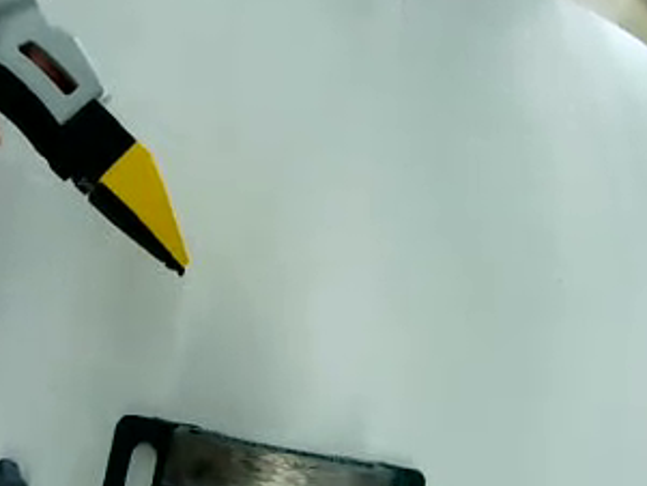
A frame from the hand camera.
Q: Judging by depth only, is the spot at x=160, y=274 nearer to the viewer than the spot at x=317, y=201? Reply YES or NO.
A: YES
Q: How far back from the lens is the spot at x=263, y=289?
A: Somewhere near 8.4 in.
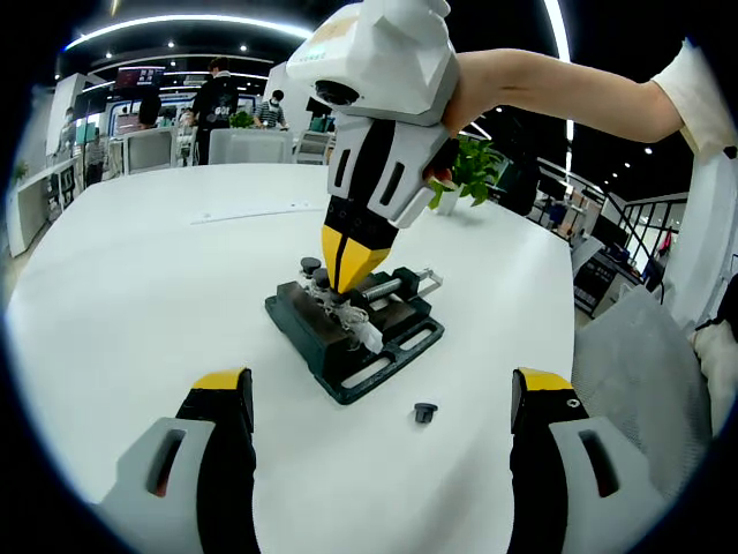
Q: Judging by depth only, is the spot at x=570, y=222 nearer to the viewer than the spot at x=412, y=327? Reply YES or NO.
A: NO
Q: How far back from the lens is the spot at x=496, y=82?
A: Somewhere near 4.3 in.
